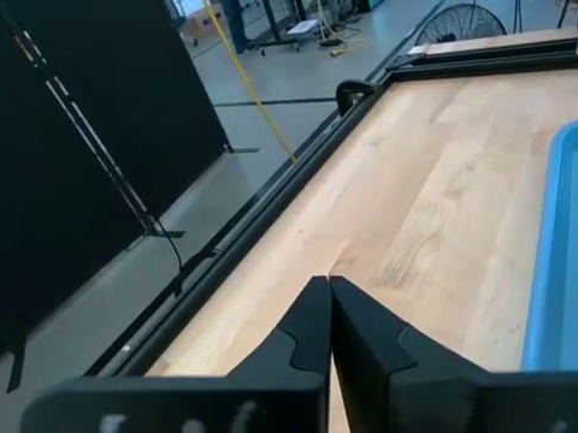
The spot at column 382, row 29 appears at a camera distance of 362.8 cm.
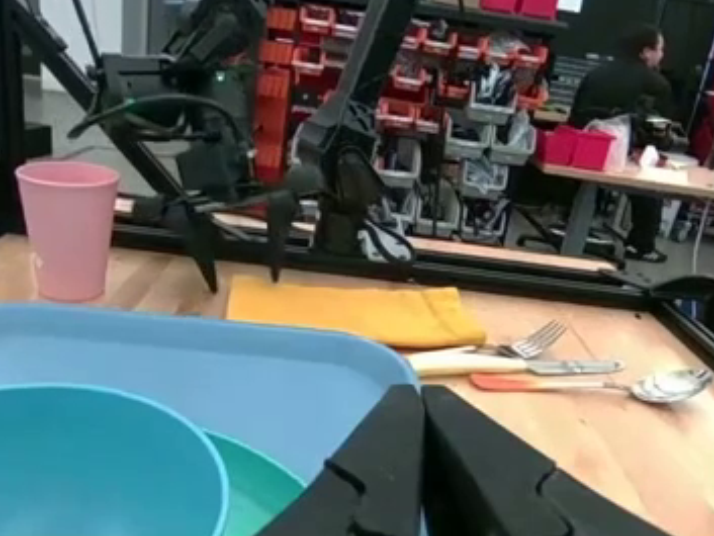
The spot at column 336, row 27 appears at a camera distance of 231.5 cm.
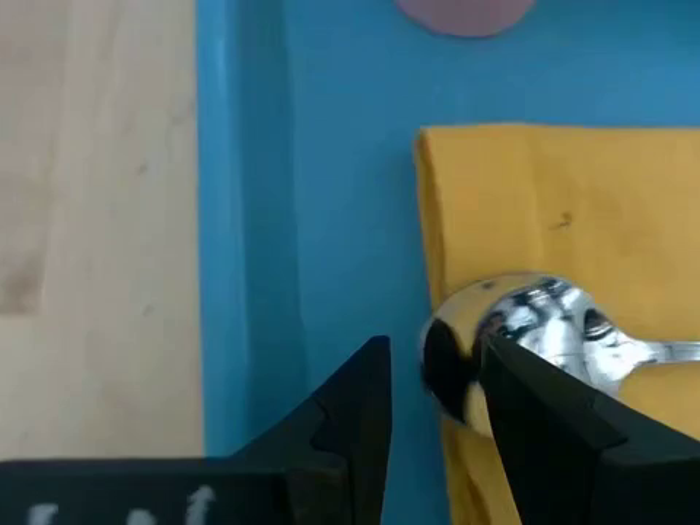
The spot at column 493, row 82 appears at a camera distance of 14.2 cm.
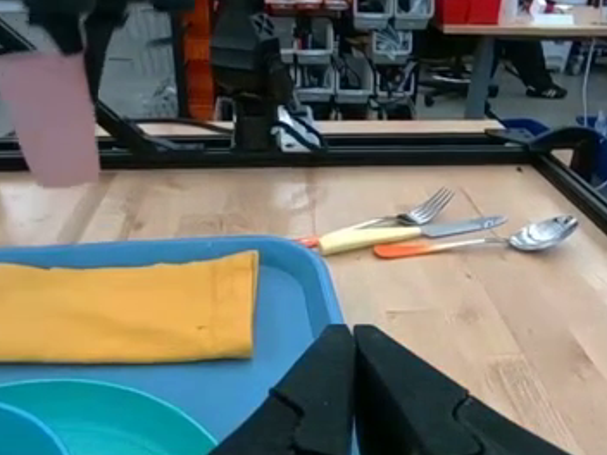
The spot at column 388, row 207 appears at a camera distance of 63.2 cm.
